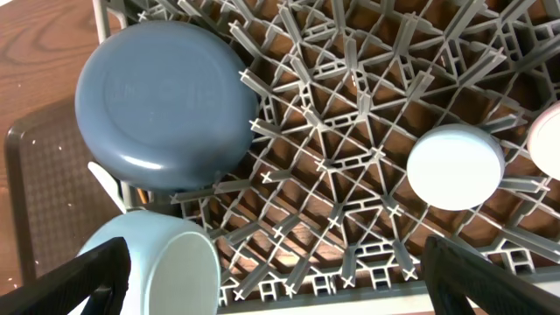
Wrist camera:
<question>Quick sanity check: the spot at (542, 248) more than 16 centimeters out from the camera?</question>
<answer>yes</answer>
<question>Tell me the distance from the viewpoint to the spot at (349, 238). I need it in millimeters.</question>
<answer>Estimated at 332 millimeters.</answer>
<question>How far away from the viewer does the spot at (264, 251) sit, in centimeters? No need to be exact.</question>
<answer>Approximately 36 centimeters.</answer>
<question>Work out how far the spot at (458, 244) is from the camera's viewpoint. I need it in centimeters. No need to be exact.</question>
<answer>About 29 centimeters.</answer>
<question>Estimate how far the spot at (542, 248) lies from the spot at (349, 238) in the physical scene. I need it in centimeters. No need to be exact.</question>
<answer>That's roughly 17 centimeters.</answer>
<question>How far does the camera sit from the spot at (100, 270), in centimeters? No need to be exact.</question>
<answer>About 8 centimeters.</answer>
